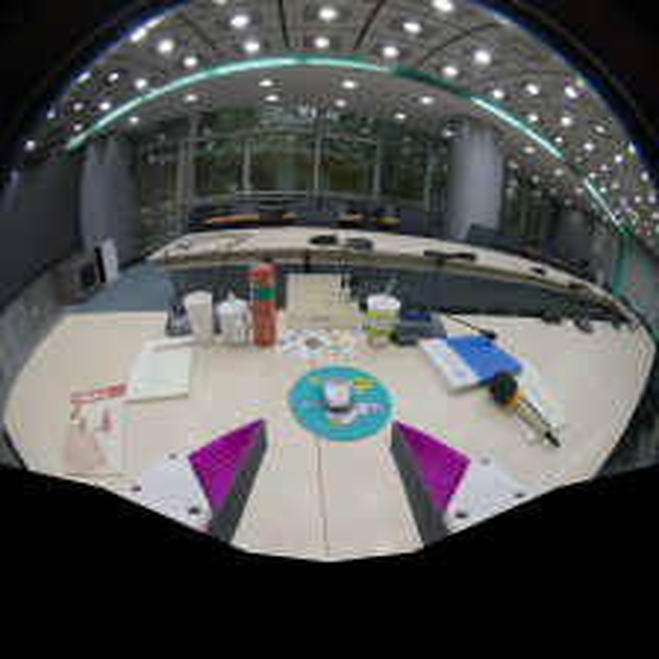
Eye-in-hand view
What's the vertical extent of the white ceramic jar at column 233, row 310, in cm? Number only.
11.6
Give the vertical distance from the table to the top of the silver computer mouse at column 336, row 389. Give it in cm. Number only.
3.8
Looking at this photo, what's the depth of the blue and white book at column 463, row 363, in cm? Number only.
63.2
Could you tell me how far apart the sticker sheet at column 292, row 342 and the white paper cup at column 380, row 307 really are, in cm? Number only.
26.4
